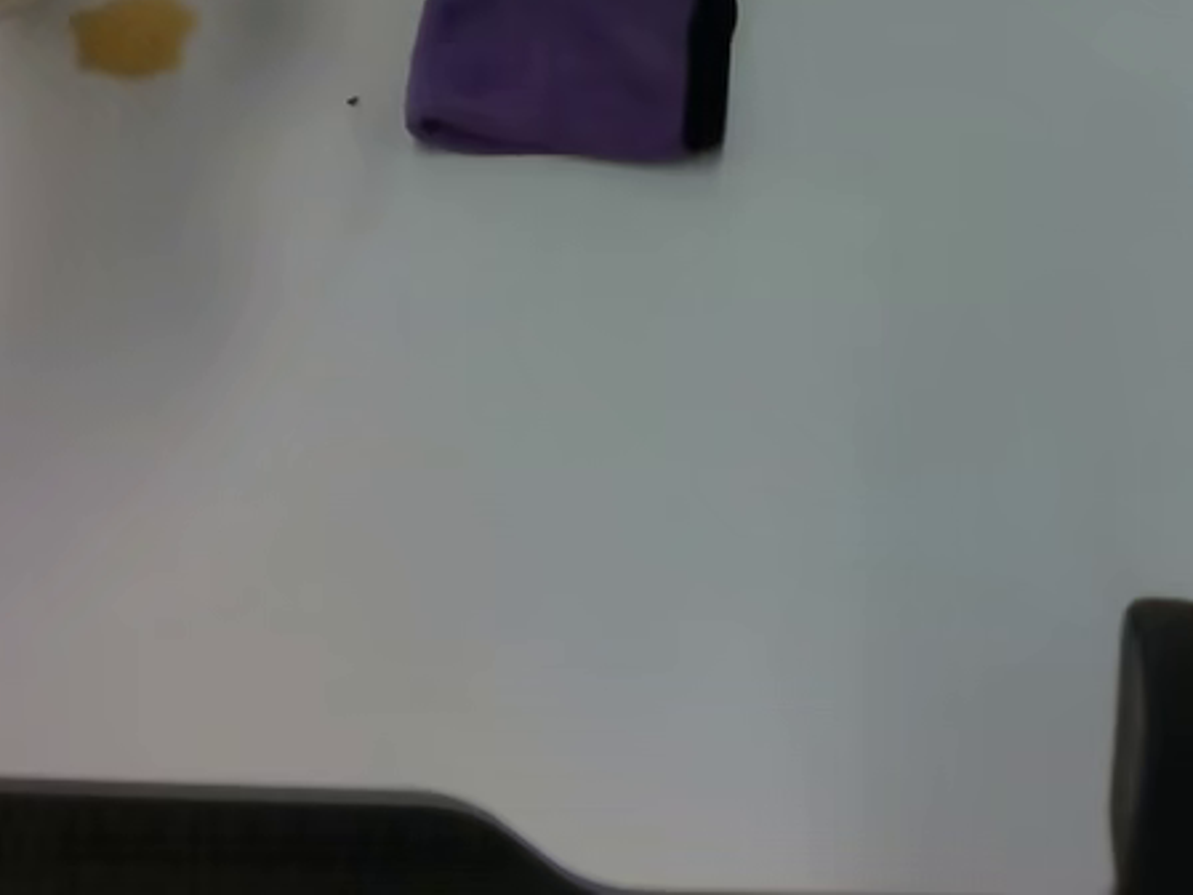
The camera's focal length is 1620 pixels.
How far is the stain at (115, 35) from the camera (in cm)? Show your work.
Actual size ≈ 4.0 cm
Edges: (75, 35), (187, 35)
Apparent size = 187 − 75 = 112 px
Depth = focal length × actual size ÷ apparent size = 1620 × 4.0 ÷ 112 = 57.9 cm
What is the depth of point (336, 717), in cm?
47.3
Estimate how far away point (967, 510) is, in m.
0.51
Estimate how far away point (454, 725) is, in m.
0.47
